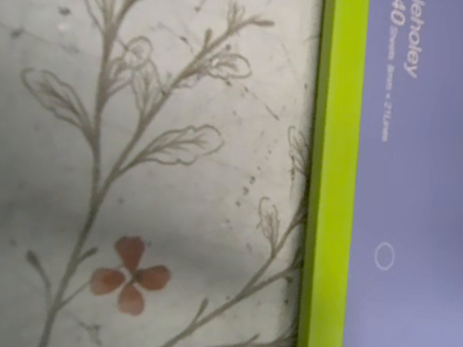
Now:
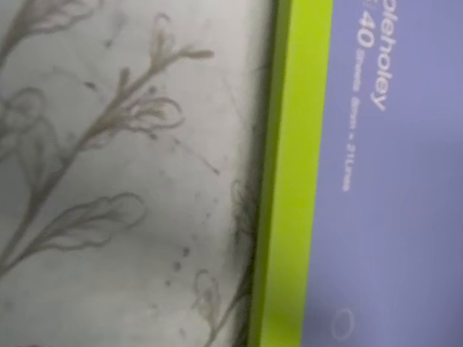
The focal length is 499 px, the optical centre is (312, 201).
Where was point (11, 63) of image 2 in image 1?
[129, 17]
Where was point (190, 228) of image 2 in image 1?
[255, 160]
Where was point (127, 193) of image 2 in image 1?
[208, 125]
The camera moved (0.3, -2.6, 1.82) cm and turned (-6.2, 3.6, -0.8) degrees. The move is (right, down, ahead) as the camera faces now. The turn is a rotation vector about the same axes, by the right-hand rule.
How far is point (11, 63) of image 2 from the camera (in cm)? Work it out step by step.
In image 1: (129, 17)
Lens distortion: small, but non-square pixels can throw off triangulation
Depth by eye: about 7.4 cm
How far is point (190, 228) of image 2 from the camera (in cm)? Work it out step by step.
In image 1: (255, 160)
Lens distortion: small
Corrected for the turn = (255, 160) rotated by (6.2, -3.6, 0.8) degrees = (223, 103)
Shift in y = 103 - 228 = -125 px
Pixels from centre = 103 - 201 = -98 px
Depth = (focal length * move down - pixels from centre * move ahead) / shift = (499 * (-2.6) - (-98) * 1.82) / (-125) = (-1297.4 - (-178.36)) / (-125) = -1119.04 / (-125) = 9.0 cm
